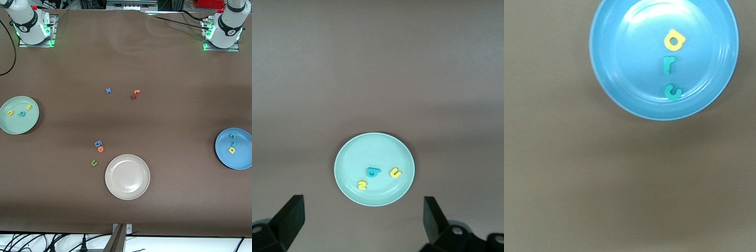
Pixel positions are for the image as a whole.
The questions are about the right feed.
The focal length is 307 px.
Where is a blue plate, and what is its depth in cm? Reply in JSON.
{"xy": [629, 46], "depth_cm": 42.6}
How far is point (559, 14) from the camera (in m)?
0.42
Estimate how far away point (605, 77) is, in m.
0.43
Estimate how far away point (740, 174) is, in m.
0.49
